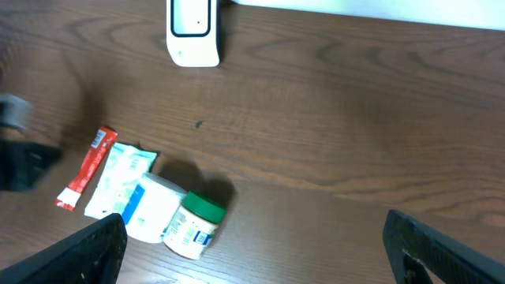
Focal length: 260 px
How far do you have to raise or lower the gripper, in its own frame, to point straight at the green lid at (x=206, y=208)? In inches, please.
down 6.9

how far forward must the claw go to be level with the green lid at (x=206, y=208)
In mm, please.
228

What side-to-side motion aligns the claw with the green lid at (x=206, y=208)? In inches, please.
left 2.6

